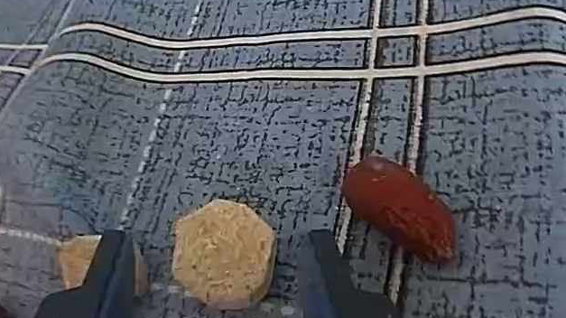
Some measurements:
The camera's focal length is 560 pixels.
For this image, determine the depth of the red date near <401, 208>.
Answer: approximately 0.121 m
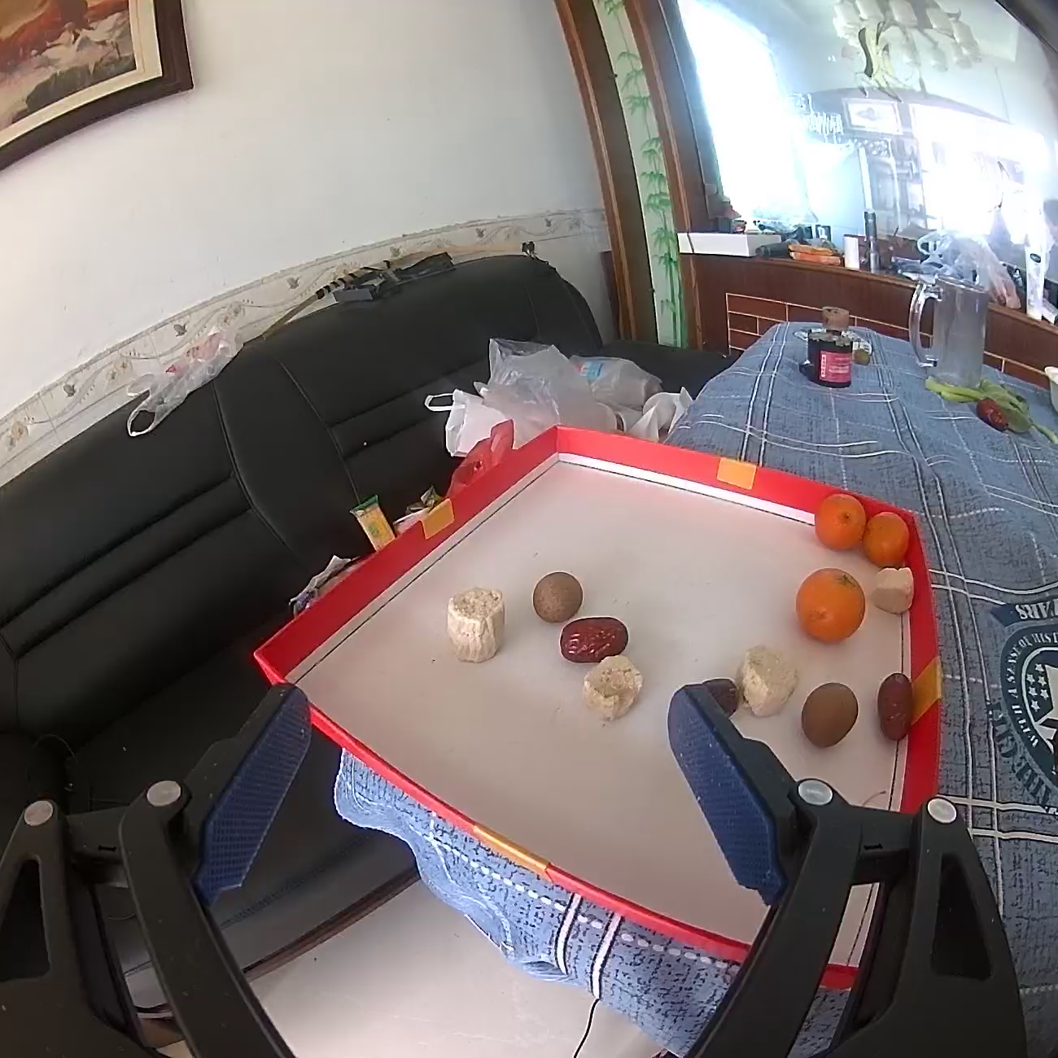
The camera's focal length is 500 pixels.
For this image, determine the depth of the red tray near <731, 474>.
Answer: approximately 0.293 m
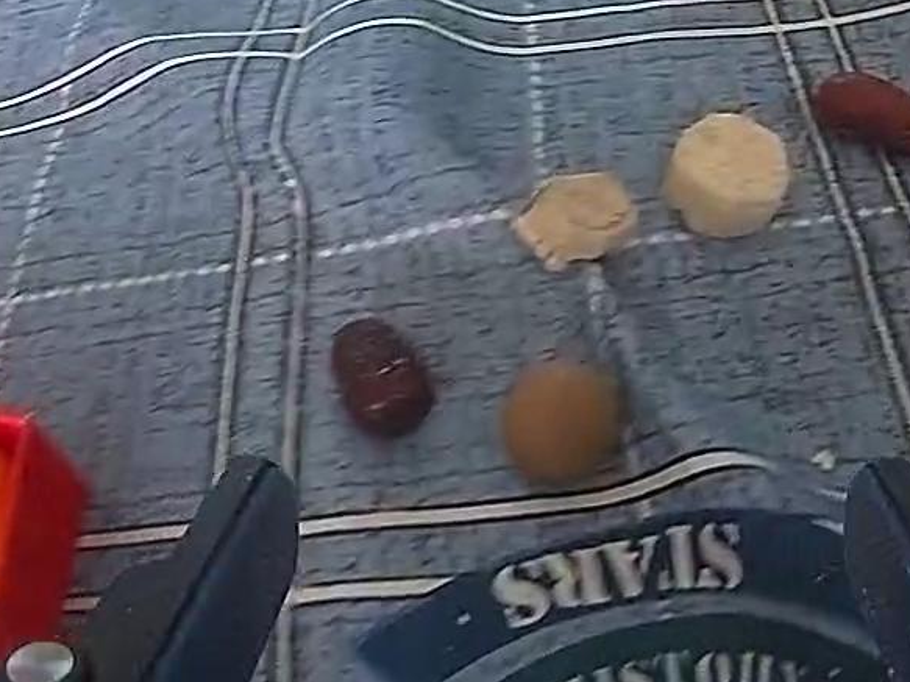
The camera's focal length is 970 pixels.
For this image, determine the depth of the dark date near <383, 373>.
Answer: approximately 0.190 m
